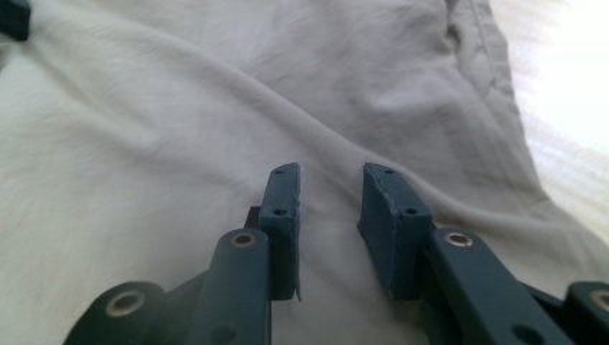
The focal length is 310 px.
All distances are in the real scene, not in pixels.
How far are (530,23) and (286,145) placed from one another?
140 mm

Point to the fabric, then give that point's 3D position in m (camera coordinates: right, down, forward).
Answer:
(178,92), at (-0.053, -0.034, 0.132)

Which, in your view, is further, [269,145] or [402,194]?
[269,145]

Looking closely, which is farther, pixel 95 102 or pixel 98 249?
pixel 95 102

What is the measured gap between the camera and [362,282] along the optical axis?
0.283 feet

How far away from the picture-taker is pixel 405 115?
11.1cm

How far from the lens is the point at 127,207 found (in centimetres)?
10.1

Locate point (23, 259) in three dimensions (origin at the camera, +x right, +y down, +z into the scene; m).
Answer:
(-0.087, 0.027, 0.096)

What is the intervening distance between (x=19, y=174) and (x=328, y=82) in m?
0.12

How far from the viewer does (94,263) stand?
94 millimetres

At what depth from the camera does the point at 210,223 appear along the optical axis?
9.8cm

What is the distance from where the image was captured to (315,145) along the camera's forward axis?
0.11 metres

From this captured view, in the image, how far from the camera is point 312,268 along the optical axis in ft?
0.29

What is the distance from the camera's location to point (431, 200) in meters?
0.10

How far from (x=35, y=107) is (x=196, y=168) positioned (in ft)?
0.30

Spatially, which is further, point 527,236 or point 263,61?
point 263,61

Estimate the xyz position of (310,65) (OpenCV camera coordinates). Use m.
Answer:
(0.003, -0.046, 0.135)
